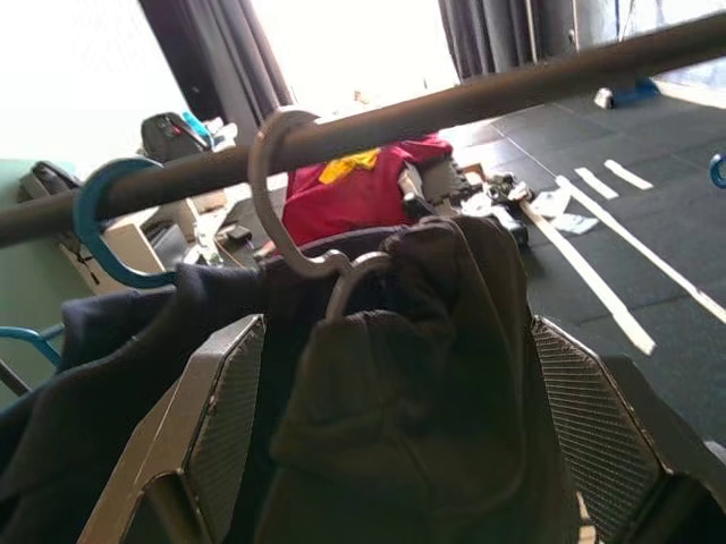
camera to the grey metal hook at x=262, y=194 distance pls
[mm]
182 mm.
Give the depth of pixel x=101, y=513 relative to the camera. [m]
0.063 m, roughly.
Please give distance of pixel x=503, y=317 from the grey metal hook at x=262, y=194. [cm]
~10.2 cm
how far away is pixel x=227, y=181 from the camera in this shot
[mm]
Looks like 213 mm.
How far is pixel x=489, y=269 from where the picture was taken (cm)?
Maybe 16.3 cm.
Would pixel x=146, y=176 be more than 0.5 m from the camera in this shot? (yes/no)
no
